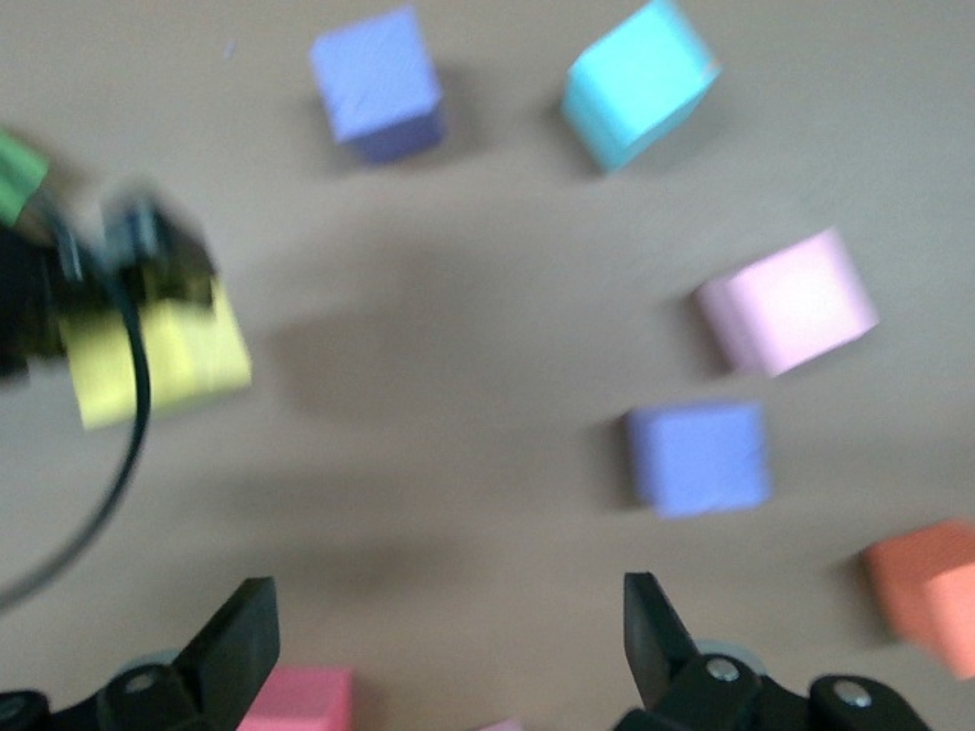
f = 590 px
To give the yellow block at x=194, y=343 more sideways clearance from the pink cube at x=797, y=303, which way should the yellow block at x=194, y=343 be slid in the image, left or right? left
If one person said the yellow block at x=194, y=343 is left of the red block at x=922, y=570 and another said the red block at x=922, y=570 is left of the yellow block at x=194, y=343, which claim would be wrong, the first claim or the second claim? the second claim
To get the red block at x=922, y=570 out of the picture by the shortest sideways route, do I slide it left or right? right
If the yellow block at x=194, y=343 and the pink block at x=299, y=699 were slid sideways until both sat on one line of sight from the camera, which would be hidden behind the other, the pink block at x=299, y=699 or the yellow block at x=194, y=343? the pink block
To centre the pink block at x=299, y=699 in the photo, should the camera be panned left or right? left
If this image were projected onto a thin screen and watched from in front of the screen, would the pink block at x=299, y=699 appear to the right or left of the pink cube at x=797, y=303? left
